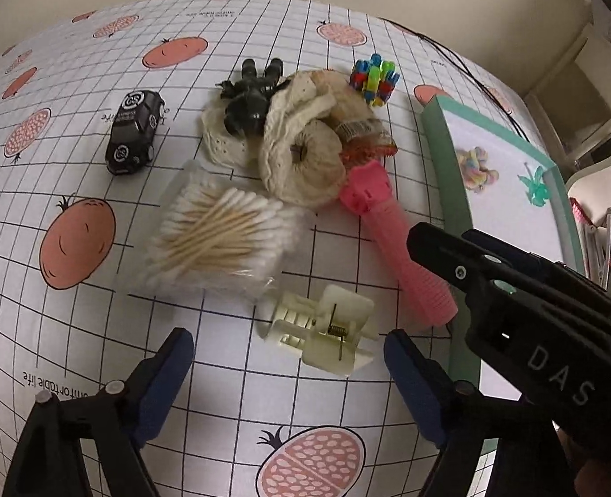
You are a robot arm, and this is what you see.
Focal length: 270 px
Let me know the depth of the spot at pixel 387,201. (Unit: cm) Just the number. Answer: 15.3
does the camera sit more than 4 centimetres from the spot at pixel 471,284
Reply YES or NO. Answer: YES
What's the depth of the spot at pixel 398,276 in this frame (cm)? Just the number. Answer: 15.6
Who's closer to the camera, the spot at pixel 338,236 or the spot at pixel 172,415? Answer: spot at pixel 172,415
